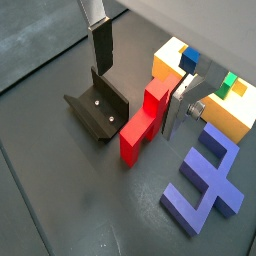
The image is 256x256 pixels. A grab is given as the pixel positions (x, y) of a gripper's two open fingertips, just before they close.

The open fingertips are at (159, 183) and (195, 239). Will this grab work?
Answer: No

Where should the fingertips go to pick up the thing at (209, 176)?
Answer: [[173, 166], [211, 214]]

